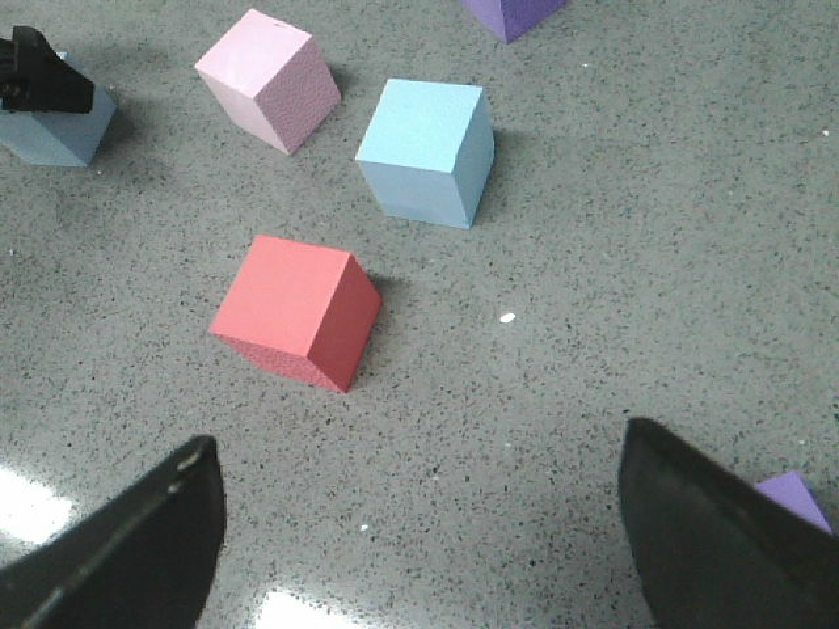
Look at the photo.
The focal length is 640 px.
Which way, right or left in the camera's view, would the red cube @ (298,311) move if kicked on the side turned toward the block @ (426,151)? left
If a detector's box for the block @ (426,151) landed squarely on the red cube @ (298,311), is the box displaced to the left or right of where it belongs? left
